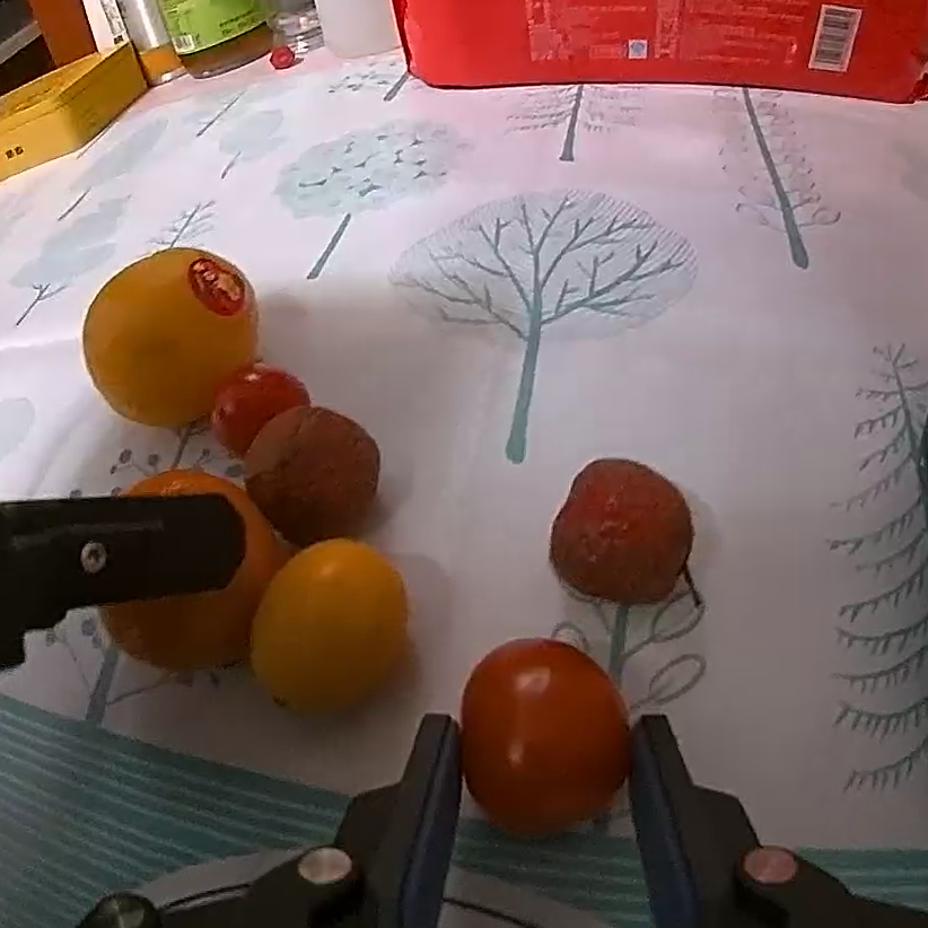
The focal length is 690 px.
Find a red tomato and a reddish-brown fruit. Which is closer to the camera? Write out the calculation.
Red tomato: pixel (543, 733), depth ≈ 11.2 cm
Reddish-brown fruit: pixel (620, 527), depth ≈ 13.4 cm
Comparison: 11.2 < 13.4
Answer: red tomato
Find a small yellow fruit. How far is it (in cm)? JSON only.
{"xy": [330, 622], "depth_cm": 12.7}
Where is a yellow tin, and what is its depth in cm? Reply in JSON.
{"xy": [33, 121], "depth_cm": 30.7}
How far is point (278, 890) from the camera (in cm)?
7.2
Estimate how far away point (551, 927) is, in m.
0.121
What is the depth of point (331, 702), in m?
0.132
